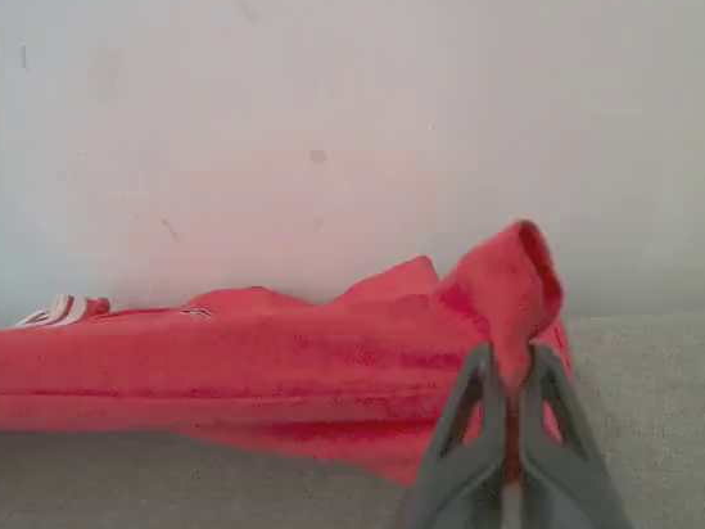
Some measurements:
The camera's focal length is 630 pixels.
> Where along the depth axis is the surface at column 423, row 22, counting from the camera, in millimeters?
320
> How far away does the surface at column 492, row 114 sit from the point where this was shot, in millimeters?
339
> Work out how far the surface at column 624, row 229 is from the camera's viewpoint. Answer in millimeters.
356
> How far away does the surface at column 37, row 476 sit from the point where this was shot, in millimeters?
324
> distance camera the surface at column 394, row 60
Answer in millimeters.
337
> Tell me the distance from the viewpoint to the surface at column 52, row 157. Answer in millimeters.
453
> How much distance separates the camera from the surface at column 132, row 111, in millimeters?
409
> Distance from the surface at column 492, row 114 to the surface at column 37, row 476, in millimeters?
278
